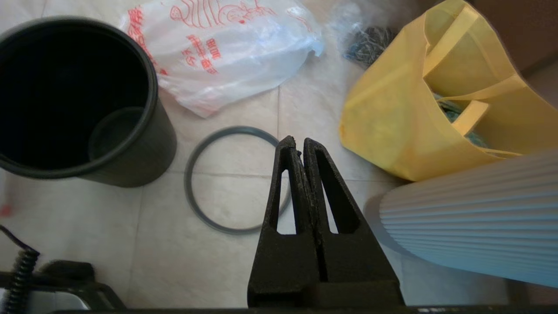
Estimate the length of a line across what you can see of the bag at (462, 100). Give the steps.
True span ≈ 28.9 cm
Endpoints: (379, 166), (511, 63)
Span in the image = √((511 − 379)² + (166 − 63)²) = 167 px
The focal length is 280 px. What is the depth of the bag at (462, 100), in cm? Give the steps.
Depth = focal length × true span / span in the image = 280 × 28.9 / 167 = 48.5 cm
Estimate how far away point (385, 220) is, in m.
0.571
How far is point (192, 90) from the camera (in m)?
0.686
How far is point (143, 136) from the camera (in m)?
0.410
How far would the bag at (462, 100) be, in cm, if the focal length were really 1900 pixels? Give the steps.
Depth = focal length × true span / span in the image = 1900 × 28.9 / 167 = 328.8 cm
